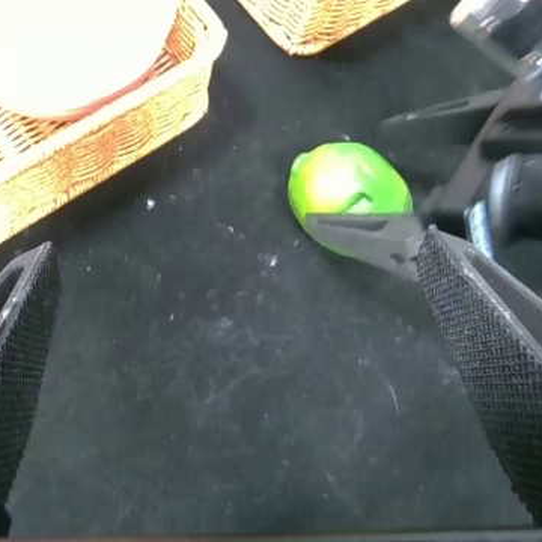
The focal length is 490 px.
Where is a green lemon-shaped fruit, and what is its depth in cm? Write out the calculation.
Location: (345, 179)
Edges: (287, 190), (398, 173)
Span in pixels = √((398 - 287)² + (190 - 173)²) = 112 px
Physical span ≈ 6.7 cm
Depth = focal length · physical span / span in pixels = 490 · 6.7 / 112 = 29.3 cm
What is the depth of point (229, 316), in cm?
31.1
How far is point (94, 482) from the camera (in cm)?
27.0
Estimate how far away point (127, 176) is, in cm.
33.3
